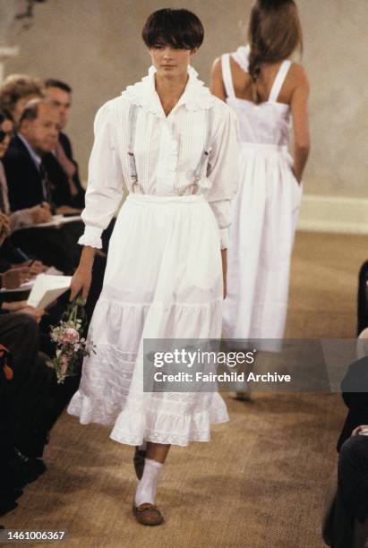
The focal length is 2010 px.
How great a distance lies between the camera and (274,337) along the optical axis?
9266 mm

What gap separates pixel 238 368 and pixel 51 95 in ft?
13.9

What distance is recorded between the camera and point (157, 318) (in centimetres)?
632

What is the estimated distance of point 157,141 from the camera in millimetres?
6242

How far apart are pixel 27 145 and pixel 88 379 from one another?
166 inches

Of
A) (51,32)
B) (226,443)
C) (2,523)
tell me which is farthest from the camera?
(51,32)

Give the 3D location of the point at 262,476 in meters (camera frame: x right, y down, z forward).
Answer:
(0.29, 0.75, 7.39)

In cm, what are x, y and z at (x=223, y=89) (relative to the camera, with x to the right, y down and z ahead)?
(17, -80, 875)

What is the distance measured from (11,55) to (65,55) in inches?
19.6

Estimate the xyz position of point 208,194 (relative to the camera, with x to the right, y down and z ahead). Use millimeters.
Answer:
(80, -262, 6660)

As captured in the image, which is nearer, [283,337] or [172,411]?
[172,411]

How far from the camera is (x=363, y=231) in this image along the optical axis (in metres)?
18.5

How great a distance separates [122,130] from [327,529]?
59.9 inches

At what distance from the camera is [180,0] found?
48.9 ft

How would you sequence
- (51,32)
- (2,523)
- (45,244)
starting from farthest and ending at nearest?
(51,32) → (45,244) → (2,523)

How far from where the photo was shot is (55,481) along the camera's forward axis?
23.3ft

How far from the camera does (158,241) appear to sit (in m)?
6.34

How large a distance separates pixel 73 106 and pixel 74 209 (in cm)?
617

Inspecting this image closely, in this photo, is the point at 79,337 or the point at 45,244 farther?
the point at 45,244

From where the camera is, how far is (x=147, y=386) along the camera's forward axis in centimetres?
639

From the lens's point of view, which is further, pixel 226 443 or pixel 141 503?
pixel 226 443

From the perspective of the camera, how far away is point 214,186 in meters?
6.62

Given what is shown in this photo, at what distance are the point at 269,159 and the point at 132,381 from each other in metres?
2.76
